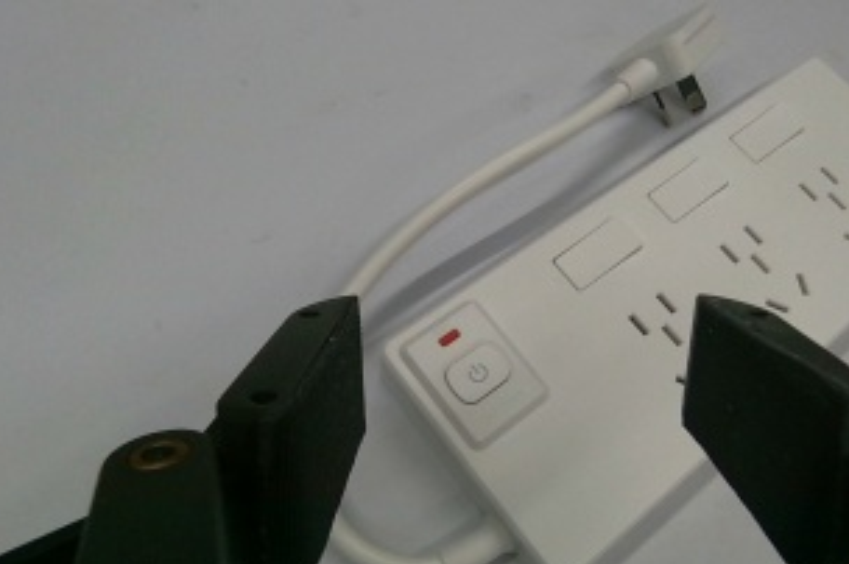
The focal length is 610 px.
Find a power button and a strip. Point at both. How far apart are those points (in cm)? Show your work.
Power button: pixel (478, 375), depth ≈ 17.7 cm
Strip: pixel (733, 263), depth ≈ 20.2 cm
Gap in the image plane ≈ 9.2 cm
Depth gap = 20.2 − 17.7 = 2.5 cm
Total distance = √(gap in the image plane² + depth gap²) = √(9.2² + 2.5²) = 9.5 cm
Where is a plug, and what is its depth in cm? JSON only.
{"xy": [668, 65], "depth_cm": 22.4}
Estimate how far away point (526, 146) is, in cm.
20.2
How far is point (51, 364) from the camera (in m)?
0.19
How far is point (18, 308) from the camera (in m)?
0.20
